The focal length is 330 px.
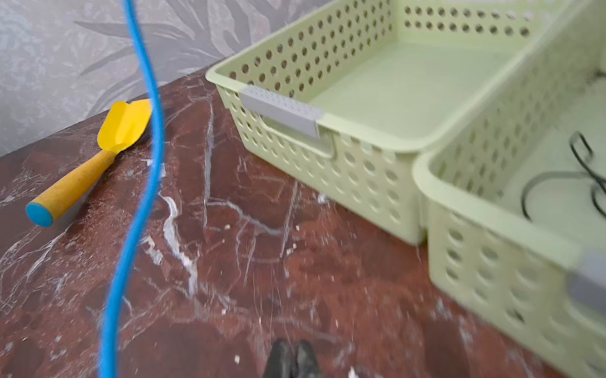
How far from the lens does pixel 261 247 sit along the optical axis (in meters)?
0.246

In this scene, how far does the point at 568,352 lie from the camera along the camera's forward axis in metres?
0.146

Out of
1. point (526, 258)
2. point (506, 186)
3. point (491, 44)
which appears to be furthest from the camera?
point (491, 44)

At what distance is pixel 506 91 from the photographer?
0.186 metres

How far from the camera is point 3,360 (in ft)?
0.726

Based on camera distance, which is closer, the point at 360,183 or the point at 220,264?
the point at 360,183

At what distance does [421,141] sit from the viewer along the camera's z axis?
15.7 centimetres

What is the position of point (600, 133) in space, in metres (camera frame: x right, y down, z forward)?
(0.220, -0.039, 0.254)

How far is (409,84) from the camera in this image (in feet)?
1.164

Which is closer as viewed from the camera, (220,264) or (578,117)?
(220,264)

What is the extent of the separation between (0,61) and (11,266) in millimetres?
334

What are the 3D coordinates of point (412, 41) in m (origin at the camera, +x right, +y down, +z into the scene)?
(0.140, -0.179, 0.424)

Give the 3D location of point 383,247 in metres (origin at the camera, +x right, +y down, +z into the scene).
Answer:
(0.052, 0.035, 0.225)

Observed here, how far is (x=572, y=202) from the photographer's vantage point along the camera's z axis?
0.218 metres

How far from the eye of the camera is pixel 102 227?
29.6 cm

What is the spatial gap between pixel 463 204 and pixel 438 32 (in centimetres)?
33.8

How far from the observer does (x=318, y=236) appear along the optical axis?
0.242 meters

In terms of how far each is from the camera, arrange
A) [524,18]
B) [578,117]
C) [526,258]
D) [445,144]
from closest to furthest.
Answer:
[526,258]
[445,144]
[578,117]
[524,18]

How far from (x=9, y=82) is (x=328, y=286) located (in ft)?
1.808

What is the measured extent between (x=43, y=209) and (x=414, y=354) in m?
0.308

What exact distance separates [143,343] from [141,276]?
0.052 meters

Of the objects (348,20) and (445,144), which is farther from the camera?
(348,20)

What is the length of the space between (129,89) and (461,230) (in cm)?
56.8
